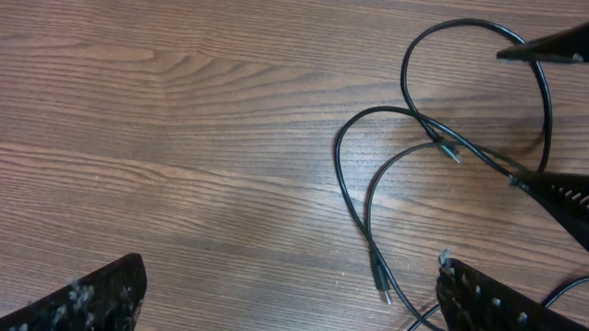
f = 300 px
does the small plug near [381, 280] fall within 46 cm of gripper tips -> Yes.
